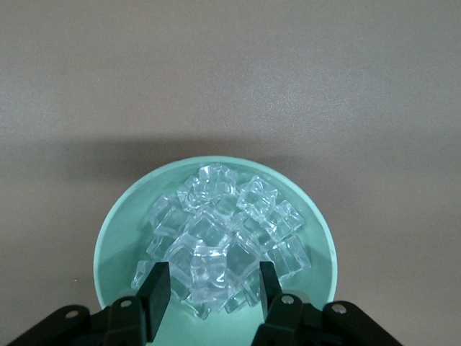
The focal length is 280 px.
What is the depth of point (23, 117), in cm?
19.5
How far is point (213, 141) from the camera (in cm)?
19.5
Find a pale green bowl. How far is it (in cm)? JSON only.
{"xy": [122, 241], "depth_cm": 17.0}
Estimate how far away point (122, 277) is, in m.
0.175
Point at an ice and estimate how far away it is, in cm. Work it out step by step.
Location: (256, 198)
Endpoints: (243, 187), (271, 208)
Apparent span = √((271 − 243)² + (208 − 187)²) = 35 px
Actual span ≈ 2.1 cm
Distance from the camera = focal length × actual span / apparent span = 280 × 2.1 / 35 = 16.8 cm
